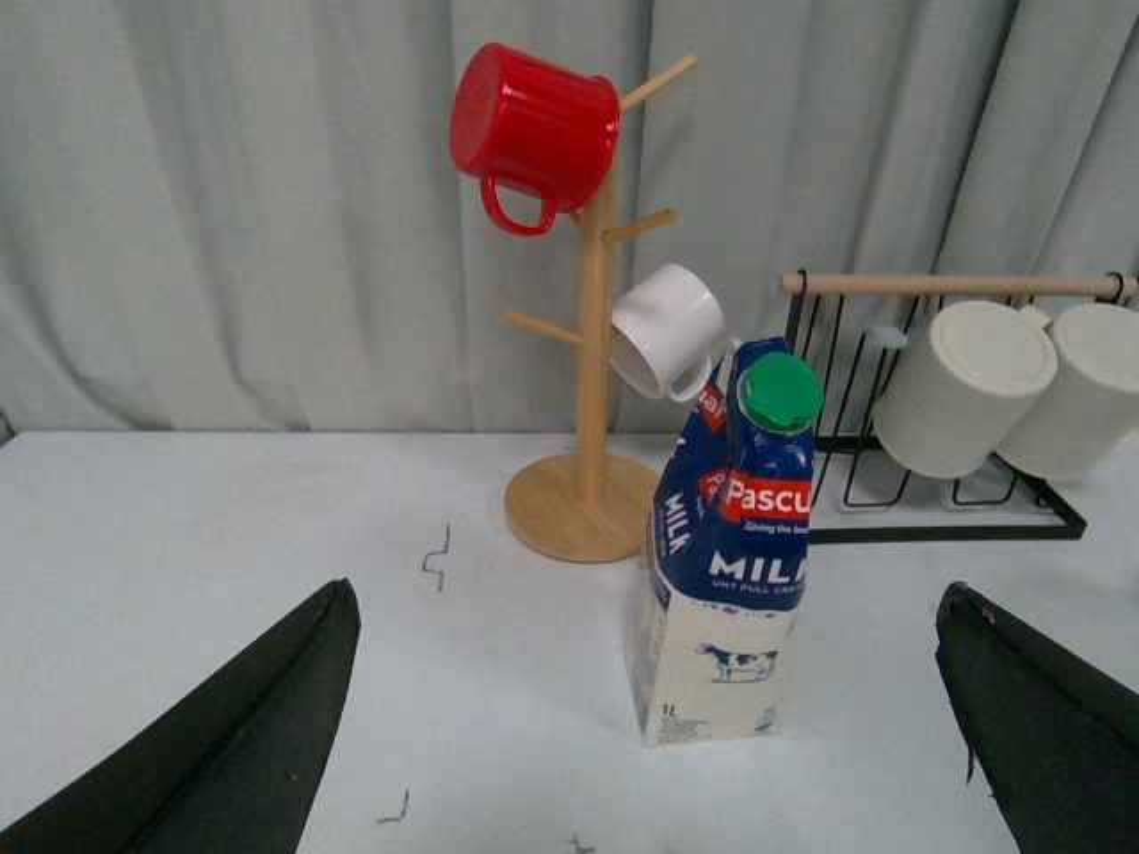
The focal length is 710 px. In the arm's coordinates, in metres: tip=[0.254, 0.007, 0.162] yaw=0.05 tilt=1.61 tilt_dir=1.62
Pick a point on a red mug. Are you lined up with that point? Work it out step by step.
Red mug: pixel (536, 123)
Spot straight below the gripper: below the picture
Offset right in the picture ≈ -0.027 m
Offset up in the picture ≈ 0.302 m
Picture right, in the arm's axes = (cos(yaw), sin(yaw)) = (cos(0.05), sin(0.05)) = (0.999, 0.050)
Picture up, in the arm's axes = (-sin(yaw), cos(yaw)) = (-0.050, 0.999)
Move = offset right × picture right + offset up × picture up = -0.027 × (0.999, 0.050) + 0.302 × (-0.050, 0.999) = (-0.042, 0.300) m
Target = tip + move = (0.254, 0.007) + (-0.042, 0.300) = (0.212, 0.307) m
Distance to move = √((-0.042)² + 0.300²) = 0.303 m
Lined up (within 0.02 m)? 0.303 ≥ 0.02, so no
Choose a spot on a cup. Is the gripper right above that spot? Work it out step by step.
Cup: pixel (670, 319)
Spot straight below the gripper: below the picture
Offset right in the picture ≈ 0.058 m
Offset up in the picture ≈ 0.366 m
Picture right, in the arm's axes = (cos(yaw), sin(yaw)) = (cos(0.05), sin(0.05)) = (0.999, 0.050)
Picture up, in the arm's axes = (-sin(yaw), cos(yaw)) = (-0.050, 0.999)
Move = offset right × picture right + offset up × picture up = 0.058 × (0.999, 0.050) + 0.366 × (-0.050, 0.999) = (0.040, 0.369) m
Target = tip + move = (0.254, 0.007) + (0.040, 0.369) = (0.294, 0.376) m
Distance to move = √(0.040² + 0.369²) = 0.371 m
Lined up (within 0.02 m)? 0.371 ≥ 0.02, so no
